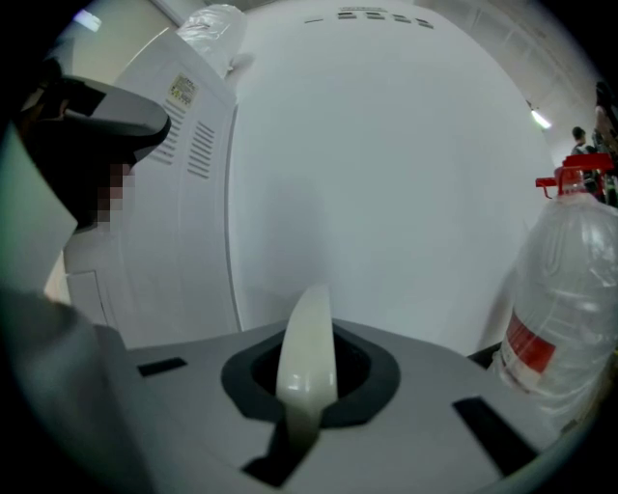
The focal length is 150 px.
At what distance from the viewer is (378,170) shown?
0.231 m

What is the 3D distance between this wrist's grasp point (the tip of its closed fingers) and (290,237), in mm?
179

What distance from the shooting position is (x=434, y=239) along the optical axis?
0.219 meters

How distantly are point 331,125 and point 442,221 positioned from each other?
0.283 m

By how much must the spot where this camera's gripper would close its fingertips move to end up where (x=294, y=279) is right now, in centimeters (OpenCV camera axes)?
(-2.7, 1.0, 16.4)

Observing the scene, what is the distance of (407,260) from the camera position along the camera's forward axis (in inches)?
9.17

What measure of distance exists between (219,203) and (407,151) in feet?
1.280

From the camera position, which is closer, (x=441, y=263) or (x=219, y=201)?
(x=441, y=263)

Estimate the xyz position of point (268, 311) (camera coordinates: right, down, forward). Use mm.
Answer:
(-90, 136, 284)

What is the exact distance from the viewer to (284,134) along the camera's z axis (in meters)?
0.263

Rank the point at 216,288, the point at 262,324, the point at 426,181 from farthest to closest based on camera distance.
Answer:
the point at 262,324, the point at 216,288, the point at 426,181

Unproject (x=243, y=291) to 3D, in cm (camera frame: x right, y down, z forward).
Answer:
(-14.9, 10.0, 29.3)

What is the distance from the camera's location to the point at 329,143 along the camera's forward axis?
24.6 cm

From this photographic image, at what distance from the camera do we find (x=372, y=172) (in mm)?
233

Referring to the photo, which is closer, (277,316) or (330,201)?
(330,201)

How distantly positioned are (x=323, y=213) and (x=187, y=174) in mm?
253

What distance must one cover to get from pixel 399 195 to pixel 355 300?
0.675 feet

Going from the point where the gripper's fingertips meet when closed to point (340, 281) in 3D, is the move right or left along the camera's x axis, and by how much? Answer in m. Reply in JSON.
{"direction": "right", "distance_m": 0.058}

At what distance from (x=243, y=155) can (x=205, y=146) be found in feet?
0.290

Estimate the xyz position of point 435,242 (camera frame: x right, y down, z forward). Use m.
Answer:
(0.225, -0.006, 0.218)

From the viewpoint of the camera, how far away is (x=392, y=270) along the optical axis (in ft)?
0.786

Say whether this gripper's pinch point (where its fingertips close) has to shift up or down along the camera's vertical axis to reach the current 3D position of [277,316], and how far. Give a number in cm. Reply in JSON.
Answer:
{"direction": "down", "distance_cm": 9.4}

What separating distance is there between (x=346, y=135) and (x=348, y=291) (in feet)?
0.981

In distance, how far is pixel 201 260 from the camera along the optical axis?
0.229 meters

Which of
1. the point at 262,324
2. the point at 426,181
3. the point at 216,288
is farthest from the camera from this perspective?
the point at 262,324

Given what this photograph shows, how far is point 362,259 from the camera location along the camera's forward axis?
247 millimetres

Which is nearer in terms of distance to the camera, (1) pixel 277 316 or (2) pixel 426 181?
(2) pixel 426 181
